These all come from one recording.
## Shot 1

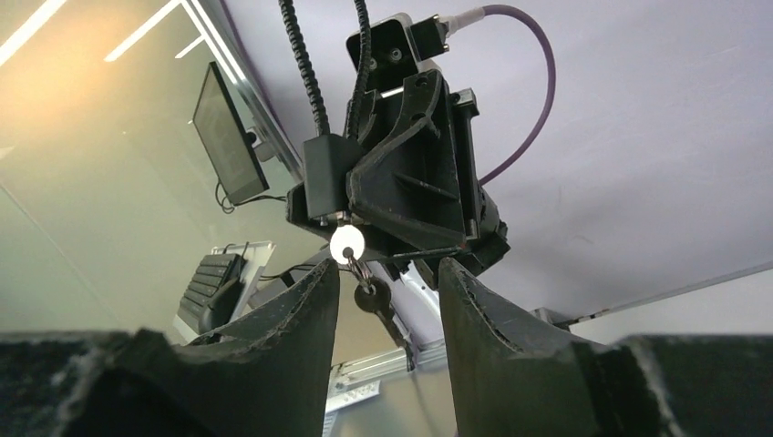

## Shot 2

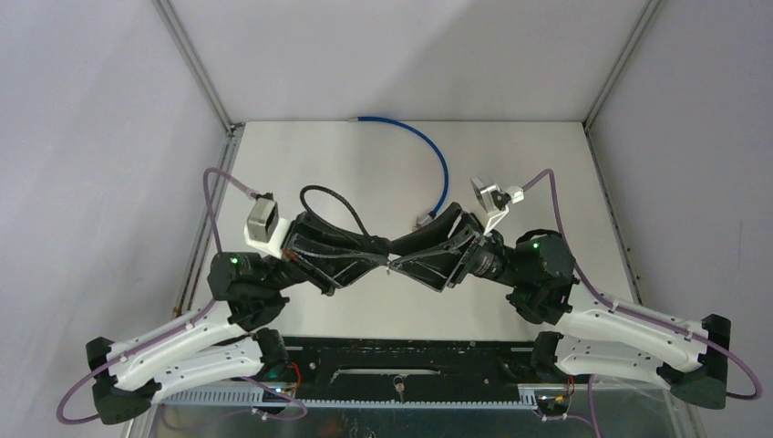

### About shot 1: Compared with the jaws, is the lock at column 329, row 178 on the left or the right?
left

